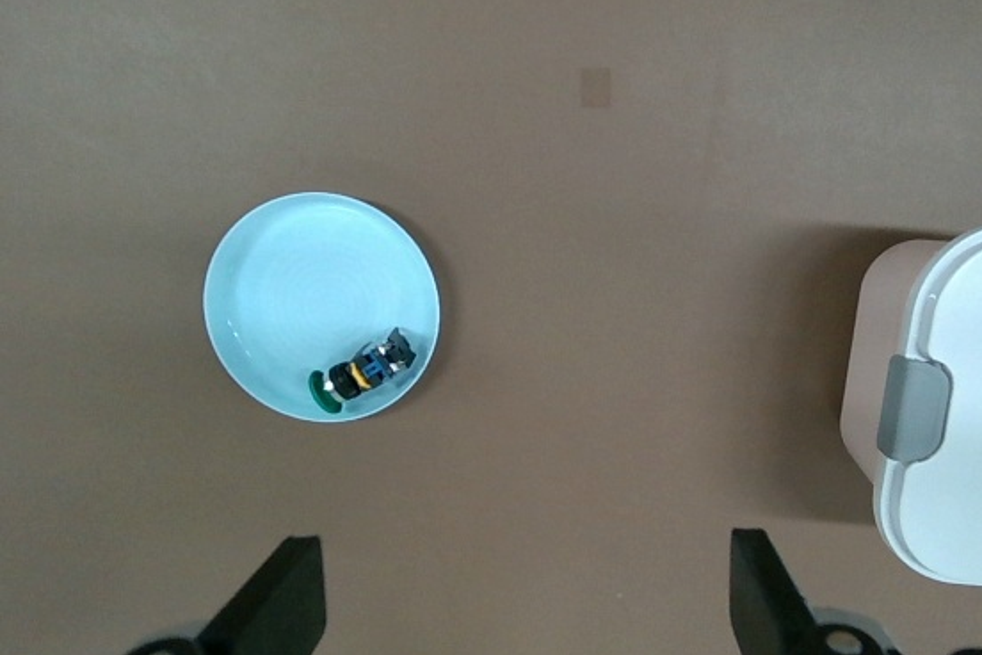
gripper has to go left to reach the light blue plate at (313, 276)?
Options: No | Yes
Yes
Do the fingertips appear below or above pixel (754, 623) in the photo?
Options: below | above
above
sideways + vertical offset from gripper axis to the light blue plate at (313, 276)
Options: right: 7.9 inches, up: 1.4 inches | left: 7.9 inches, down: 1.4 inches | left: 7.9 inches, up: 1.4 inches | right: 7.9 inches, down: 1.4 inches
left: 7.9 inches, up: 1.4 inches
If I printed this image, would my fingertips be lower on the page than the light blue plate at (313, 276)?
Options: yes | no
yes
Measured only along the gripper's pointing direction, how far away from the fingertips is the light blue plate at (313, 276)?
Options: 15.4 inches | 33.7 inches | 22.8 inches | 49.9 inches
15.4 inches
